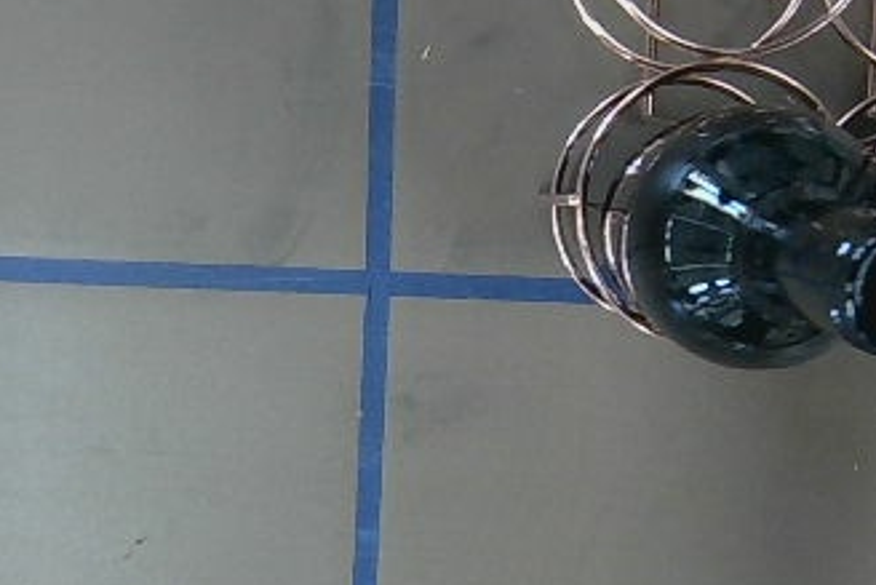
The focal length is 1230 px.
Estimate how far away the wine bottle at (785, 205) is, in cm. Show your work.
Physical size ≈ 6.9 cm
Endpoints: (777, 109), (799, 362)
Size in the image = √((799 - 777)² + (362 - 109)²) = 254 px
Distance from the camera = focal length × physical size / size in the image = 1230 × 6.9 / 254 = 33.4 cm
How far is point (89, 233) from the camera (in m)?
0.481
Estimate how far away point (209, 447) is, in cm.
49.6
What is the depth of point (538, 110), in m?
0.478
